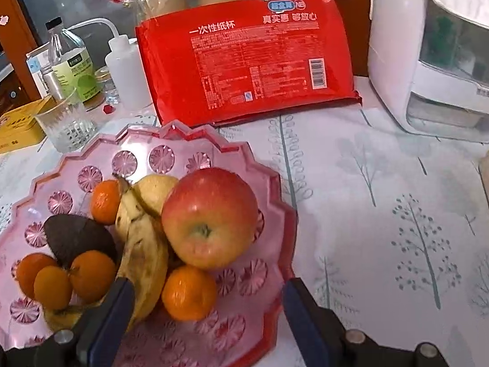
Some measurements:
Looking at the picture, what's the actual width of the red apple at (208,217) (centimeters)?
6
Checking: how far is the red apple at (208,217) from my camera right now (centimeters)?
17
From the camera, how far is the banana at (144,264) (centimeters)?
17
